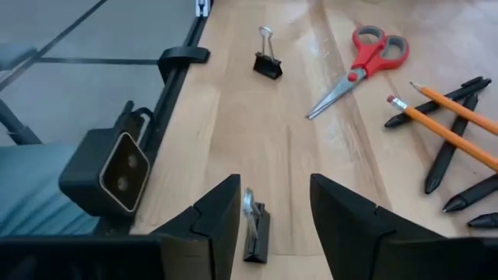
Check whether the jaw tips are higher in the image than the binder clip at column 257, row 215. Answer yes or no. Yes.
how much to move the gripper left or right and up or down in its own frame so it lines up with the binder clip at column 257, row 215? To line the gripper up with the binder clip at column 257, row 215 in its own frame, it should move 0.6 centimetres to the left and 4.6 centimetres down.
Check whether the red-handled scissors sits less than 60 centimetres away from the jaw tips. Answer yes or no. yes
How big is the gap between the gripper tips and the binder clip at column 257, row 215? Measured from the fingertips, the binder clip at column 257, row 215 is 6.2 centimetres away.
